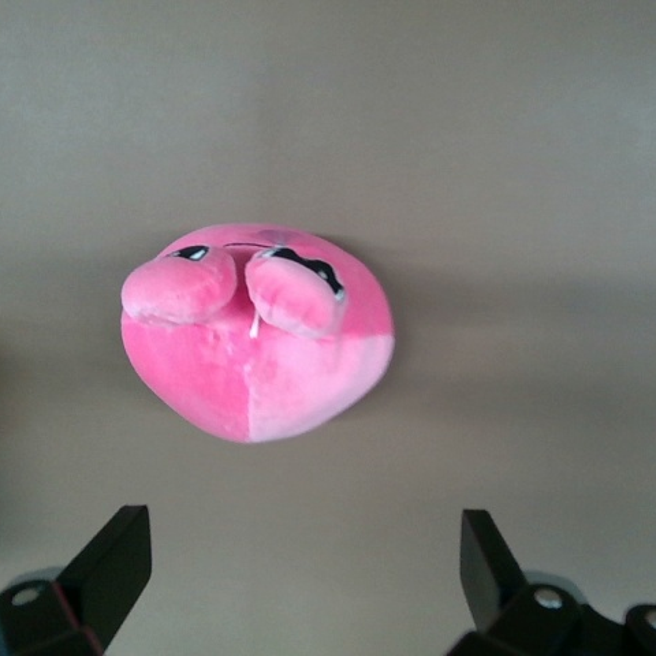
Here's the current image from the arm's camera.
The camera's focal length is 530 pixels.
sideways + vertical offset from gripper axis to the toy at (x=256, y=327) 0.038 m left, 0.046 m up
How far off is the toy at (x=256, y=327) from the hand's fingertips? 0.151 m
